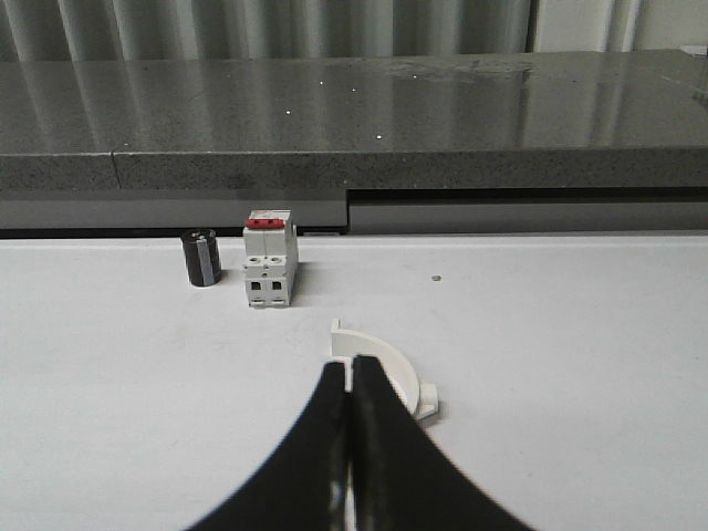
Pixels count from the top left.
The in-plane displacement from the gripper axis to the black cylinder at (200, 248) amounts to 137 millimetres to the left and 94 millimetres down.
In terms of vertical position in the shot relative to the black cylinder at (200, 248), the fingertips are further down.
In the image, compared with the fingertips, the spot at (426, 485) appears lower.
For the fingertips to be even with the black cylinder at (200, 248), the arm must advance 351 millimetres.
